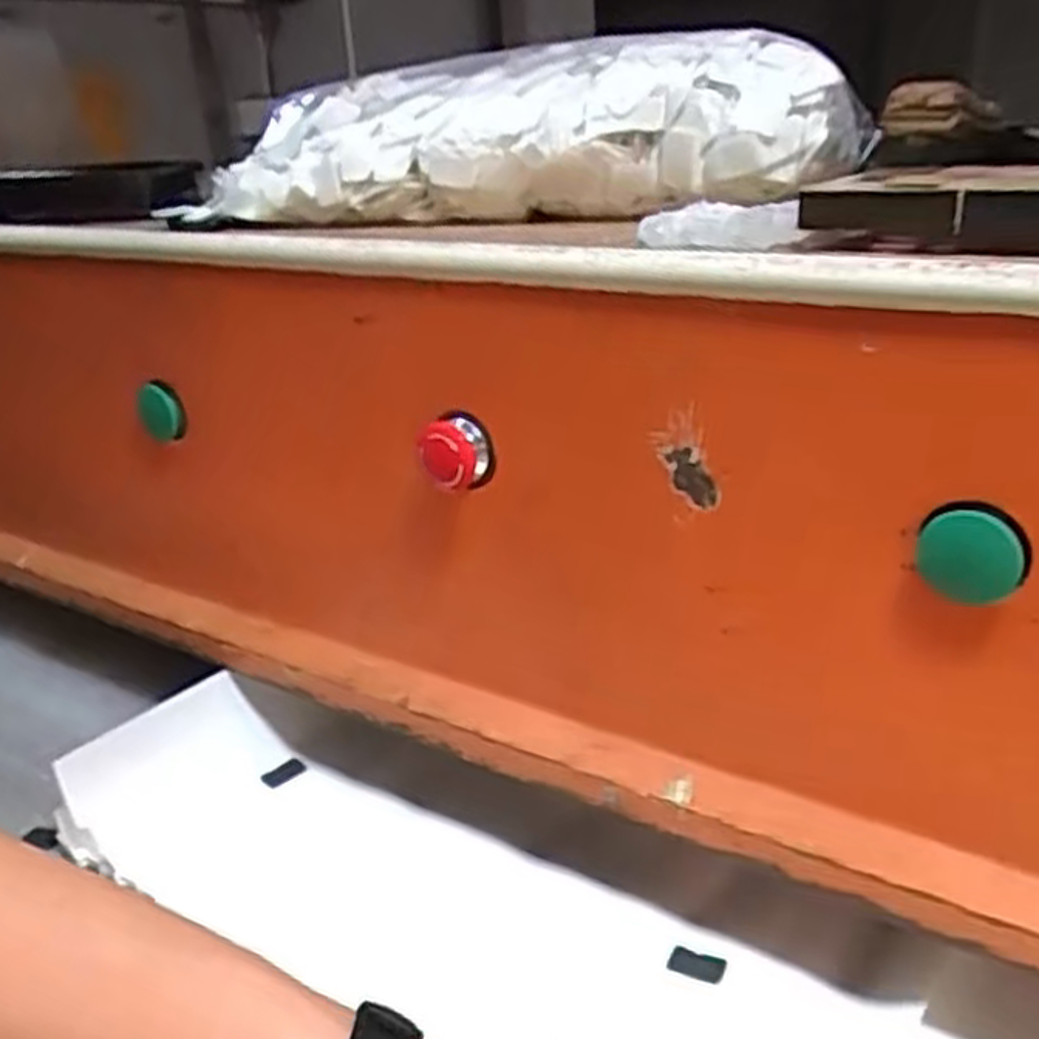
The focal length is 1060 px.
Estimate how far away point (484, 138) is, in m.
0.624
